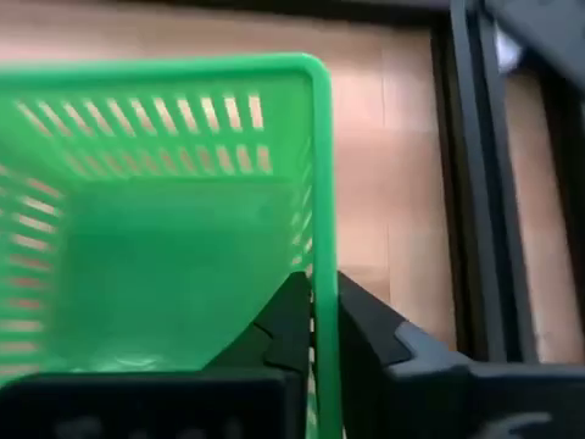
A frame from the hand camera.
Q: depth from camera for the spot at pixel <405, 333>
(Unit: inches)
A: 2.7 inches.
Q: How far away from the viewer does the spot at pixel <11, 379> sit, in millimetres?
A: The depth is 140 millimetres.
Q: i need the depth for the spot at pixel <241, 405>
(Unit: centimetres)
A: 3.5 centimetres or so.
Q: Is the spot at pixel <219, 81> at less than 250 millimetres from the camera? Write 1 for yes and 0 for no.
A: 1
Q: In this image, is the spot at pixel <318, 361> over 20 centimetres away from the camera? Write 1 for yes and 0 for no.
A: 0
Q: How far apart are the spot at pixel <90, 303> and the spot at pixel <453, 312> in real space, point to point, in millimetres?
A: I get 154 millimetres.
